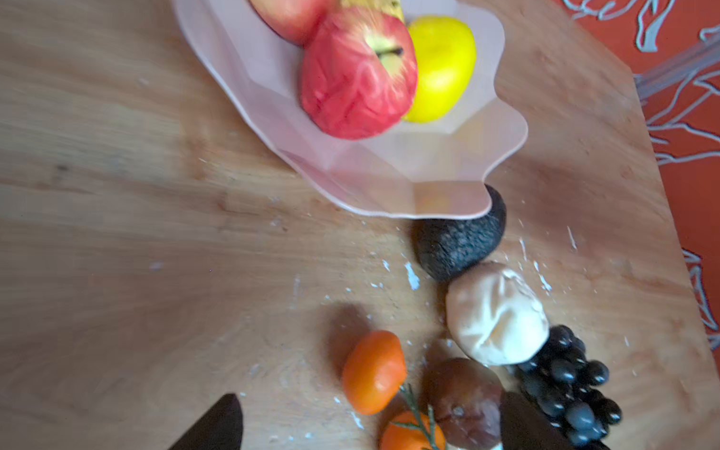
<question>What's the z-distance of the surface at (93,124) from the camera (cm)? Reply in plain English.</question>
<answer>From the viewpoint of this photo, the surface at (93,124) is 16.9 centimetres away.</answer>
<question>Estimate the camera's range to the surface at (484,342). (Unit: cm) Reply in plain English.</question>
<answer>The surface at (484,342) sits 20.5 centimetres from the camera.</answer>
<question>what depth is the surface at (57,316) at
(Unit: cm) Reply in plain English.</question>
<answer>Judging by eye, the surface at (57,316) is 14.3 centimetres from the camera.</answer>
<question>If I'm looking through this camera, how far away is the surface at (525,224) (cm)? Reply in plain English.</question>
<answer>Judging by eye, the surface at (525,224) is 34.0 centimetres from the camera.</answer>
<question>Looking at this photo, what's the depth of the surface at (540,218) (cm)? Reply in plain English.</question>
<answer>The surface at (540,218) lies at roughly 35.7 centimetres from the camera.</answer>
